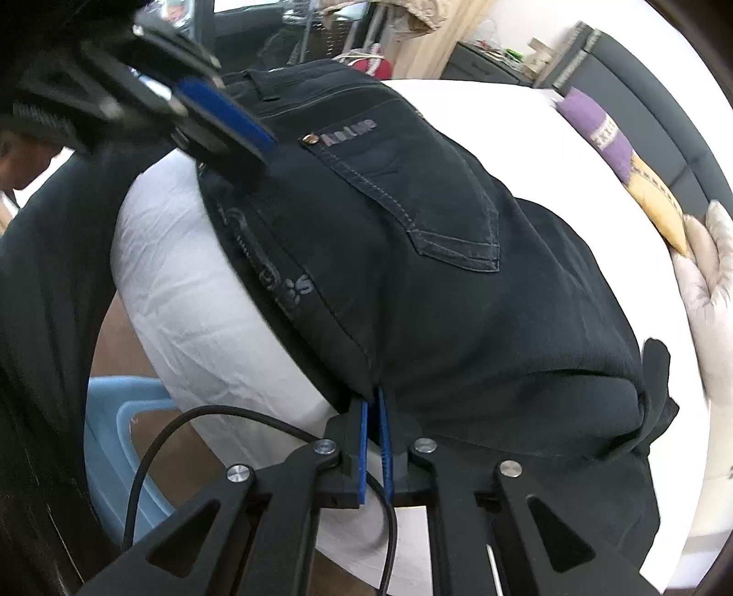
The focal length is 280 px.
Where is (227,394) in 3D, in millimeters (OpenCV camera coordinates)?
(-62, 36, 114)

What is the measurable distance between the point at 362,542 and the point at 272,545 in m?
0.09

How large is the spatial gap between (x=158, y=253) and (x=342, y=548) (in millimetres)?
182

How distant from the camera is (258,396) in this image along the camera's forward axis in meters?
0.11

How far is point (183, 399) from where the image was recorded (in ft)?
0.37

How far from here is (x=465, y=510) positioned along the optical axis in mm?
51

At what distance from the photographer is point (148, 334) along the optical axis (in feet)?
0.38

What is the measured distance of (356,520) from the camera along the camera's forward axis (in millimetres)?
109

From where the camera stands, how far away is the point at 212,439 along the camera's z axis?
106 mm

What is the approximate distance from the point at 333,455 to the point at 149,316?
11.9 cm

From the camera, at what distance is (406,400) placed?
0.12m

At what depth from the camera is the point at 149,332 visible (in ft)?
0.38

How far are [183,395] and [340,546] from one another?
0.352 ft

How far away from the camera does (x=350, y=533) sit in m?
0.11

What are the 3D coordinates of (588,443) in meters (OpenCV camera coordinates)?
(0.159, 0.089, 0.134)

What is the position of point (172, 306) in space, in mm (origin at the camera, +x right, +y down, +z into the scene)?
(-95, -5, 116)
